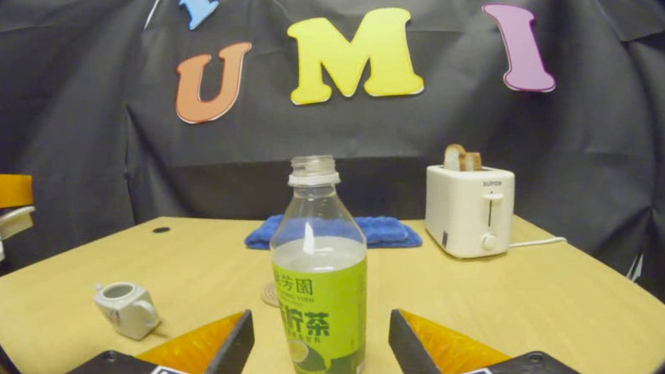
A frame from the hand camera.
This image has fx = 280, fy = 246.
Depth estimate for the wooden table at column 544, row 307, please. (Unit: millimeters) It's roughly 229 millimeters from the lens.
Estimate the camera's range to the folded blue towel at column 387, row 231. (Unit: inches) Maybe 21.1 inches.
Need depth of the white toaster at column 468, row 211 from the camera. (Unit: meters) About 0.403 meters.
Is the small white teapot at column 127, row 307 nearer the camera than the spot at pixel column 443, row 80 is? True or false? True
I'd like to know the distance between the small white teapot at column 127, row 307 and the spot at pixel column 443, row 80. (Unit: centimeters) Best guess: 76.9 centimeters.
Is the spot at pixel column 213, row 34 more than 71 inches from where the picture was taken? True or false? False
